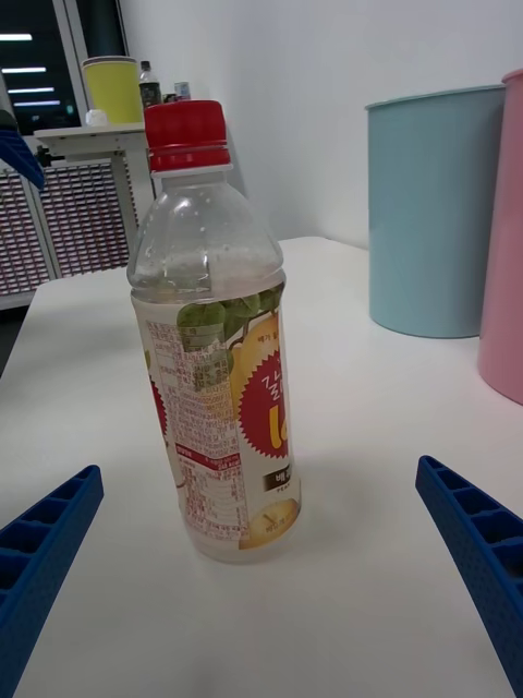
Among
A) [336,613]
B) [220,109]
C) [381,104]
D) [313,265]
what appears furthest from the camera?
[313,265]

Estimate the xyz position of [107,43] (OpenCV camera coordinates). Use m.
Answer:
(-0.988, -2.044, 2.794)

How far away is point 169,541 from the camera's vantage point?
0.232 m

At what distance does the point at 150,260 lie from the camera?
0.162m

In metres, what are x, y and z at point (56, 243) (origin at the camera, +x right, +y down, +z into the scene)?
(-1.402, -0.758, 2.972)

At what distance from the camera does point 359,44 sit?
704 mm

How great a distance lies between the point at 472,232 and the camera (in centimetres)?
38.1

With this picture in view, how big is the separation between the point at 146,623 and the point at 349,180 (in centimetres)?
81.4

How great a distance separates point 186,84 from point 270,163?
657 mm

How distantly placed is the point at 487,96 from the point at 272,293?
299mm

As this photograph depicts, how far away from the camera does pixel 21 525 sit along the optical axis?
0.107m

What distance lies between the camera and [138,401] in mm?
373

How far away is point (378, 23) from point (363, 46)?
0.147 feet

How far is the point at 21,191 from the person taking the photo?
2795 millimetres

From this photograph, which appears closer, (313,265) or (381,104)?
(381,104)

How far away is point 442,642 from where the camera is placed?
17.3 cm

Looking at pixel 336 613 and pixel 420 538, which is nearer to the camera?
pixel 336 613

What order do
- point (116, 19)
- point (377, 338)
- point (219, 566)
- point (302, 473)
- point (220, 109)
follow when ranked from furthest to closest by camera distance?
point (116, 19) → point (377, 338) → point (302, 473) → point (219, 566) → point (220, 109)

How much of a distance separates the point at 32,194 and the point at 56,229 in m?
0.256

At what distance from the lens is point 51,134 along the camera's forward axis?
131.2 cm

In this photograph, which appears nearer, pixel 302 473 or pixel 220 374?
pixel 220 374

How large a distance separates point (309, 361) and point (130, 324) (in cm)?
25.9

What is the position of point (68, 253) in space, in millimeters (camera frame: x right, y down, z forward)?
(-1336, -699, 3016)
